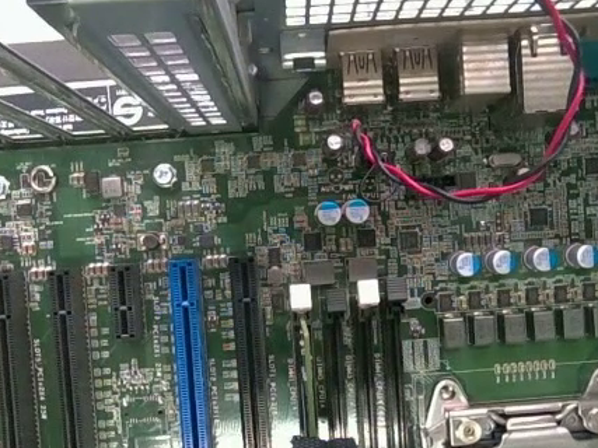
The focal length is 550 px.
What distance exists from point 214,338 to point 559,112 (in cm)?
13.3

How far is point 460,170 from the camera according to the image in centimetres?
19.4

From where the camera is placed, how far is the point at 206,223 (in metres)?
0.193

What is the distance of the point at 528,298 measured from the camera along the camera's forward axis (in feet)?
0.632

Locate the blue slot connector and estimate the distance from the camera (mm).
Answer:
[188,375], 184 mm

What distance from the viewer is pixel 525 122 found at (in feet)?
0.587

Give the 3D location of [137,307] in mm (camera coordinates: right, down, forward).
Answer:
(-55, 28, 185)

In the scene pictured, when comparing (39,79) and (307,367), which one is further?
(307,367)

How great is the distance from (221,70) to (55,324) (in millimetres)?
112

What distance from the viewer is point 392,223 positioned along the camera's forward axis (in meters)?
0.194

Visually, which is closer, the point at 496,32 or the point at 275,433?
the point at 496,32

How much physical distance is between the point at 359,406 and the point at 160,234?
92mm

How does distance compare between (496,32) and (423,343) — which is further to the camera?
(423,343)

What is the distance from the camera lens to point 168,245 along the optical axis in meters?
0.192

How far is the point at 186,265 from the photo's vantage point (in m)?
0.184

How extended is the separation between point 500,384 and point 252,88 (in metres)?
0.132

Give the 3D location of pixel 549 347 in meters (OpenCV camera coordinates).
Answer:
(0.089, 0.044, 0.193)

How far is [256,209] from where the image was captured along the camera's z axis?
193 mm
